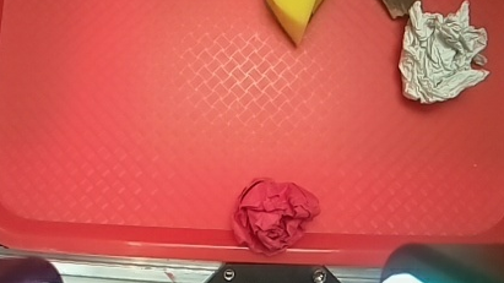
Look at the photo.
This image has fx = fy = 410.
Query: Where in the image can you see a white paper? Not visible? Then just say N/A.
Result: x=442, y=54
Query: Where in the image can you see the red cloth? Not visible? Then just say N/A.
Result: x=276, y=216
